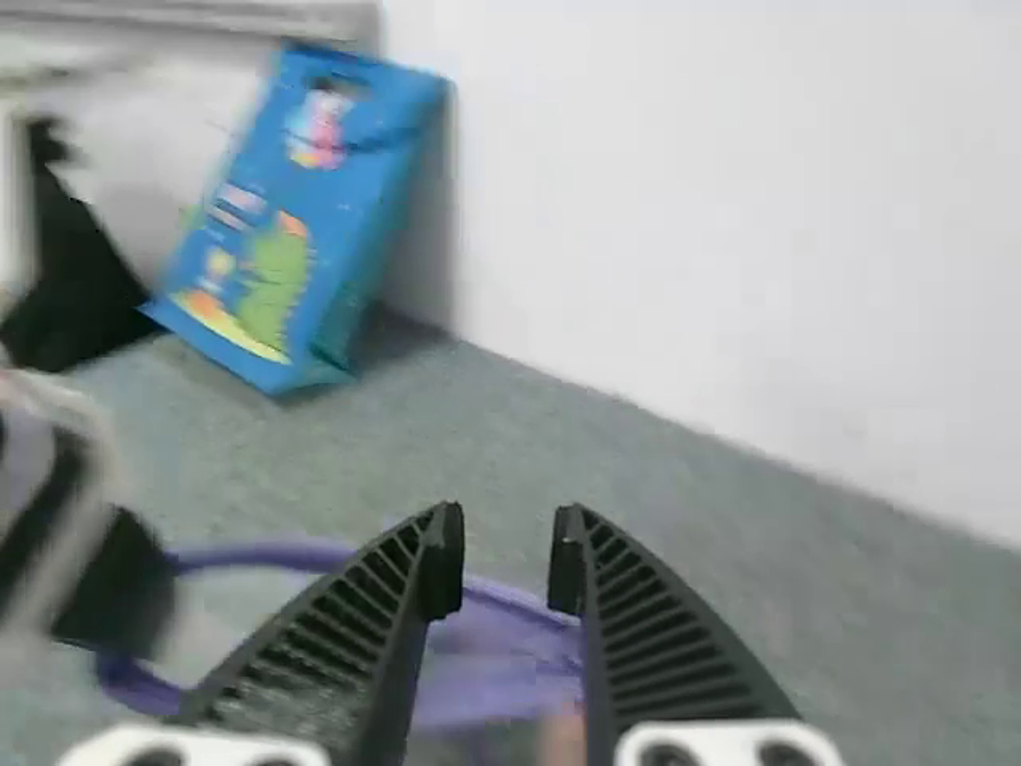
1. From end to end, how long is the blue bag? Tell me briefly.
Measured along its longest side, the blue bag is about 26.0 cm.
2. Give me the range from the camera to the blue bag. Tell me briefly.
Looking through the camera, the blue bag is about 55.2 cm away.
